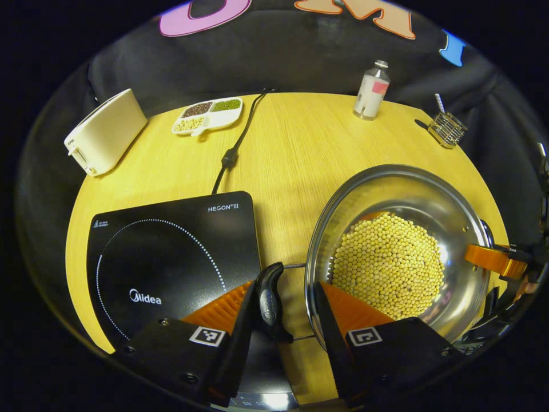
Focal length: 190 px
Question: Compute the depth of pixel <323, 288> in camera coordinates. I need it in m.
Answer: 0.118 metres

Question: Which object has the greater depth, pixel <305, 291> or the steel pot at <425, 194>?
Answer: The steel pot at <425, 194>

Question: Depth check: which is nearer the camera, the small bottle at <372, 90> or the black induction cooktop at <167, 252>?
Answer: The black induction cooktop

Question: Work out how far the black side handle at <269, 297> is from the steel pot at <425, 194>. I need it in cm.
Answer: 22.1 centimetres

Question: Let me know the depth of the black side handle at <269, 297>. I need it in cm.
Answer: 11.7 centimetres

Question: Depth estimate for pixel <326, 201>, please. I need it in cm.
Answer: 25.0 centimetres

